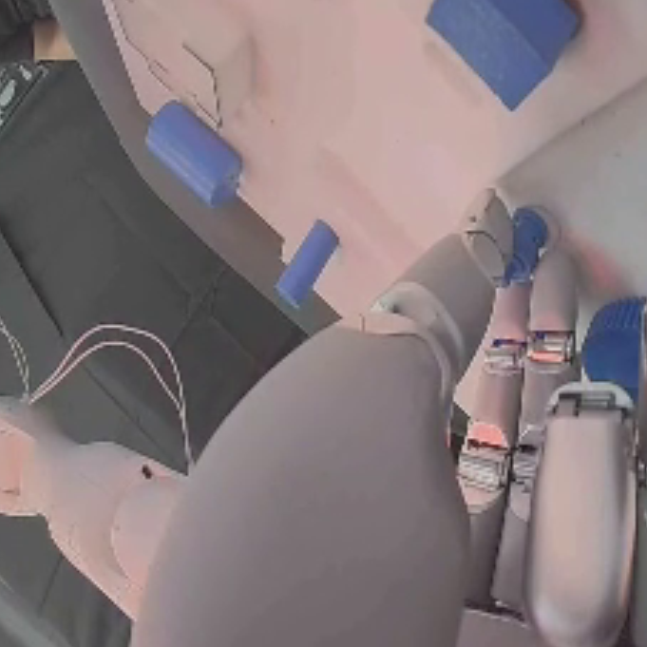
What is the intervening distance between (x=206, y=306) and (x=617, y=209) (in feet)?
4.603

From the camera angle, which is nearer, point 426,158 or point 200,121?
point 426,158

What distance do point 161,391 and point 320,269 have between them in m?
1.255

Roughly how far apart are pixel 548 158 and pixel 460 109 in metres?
0.026

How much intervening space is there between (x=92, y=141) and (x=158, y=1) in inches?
60.15

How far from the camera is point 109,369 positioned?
49.95 inches

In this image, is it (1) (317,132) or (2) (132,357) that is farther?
(2) (132,357)

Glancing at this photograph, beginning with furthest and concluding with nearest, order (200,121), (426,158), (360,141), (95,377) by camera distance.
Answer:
(95,377)
(200,121)
(360,141)
(426,158)

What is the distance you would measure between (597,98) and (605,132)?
12mm

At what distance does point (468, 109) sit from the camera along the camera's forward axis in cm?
9.4

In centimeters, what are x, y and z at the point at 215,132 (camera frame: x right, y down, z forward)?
(-7.4, -10.1, 24.9)

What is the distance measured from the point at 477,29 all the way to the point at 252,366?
133.2 cm

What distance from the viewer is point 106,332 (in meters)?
1.289

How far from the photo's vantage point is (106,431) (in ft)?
3.967

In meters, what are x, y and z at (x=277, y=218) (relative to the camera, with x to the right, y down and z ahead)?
(-0.035, -0.062, 0.288)

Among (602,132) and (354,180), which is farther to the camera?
(354,180)

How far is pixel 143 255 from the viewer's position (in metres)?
1.387

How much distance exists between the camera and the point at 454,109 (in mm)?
98

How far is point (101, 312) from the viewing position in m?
1.307

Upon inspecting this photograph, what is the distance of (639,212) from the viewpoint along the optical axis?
0.239ft

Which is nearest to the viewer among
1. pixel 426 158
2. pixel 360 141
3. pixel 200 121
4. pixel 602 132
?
pixel 602 132

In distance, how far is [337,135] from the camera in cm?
15.5

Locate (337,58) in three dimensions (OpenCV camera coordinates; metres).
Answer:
(0.002, -0.070, 0.120)
